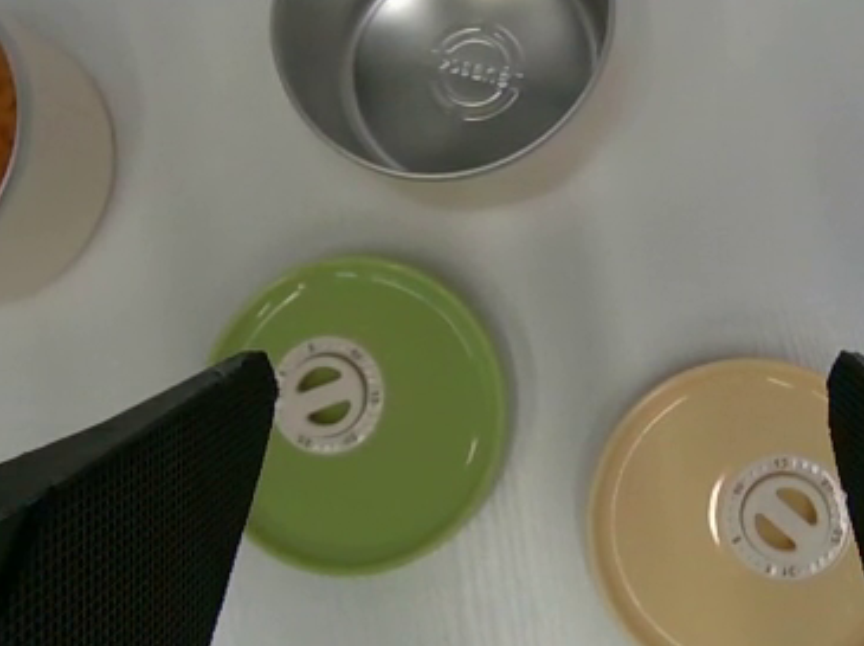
Which sideways direction is away from the tan lid at (725, 564) for the gripper, left or right?
(1) left (2) right
-> (1)
Which way — right or left — should the gripper move to back off from the green lid at (384, 453)?
(1) left (2) right
-> (2)
Up or down in the image: which way must the green lid at (384, 453) move to reach the tan lid at (725, 564)?
(1) up (2) down
-> (2)
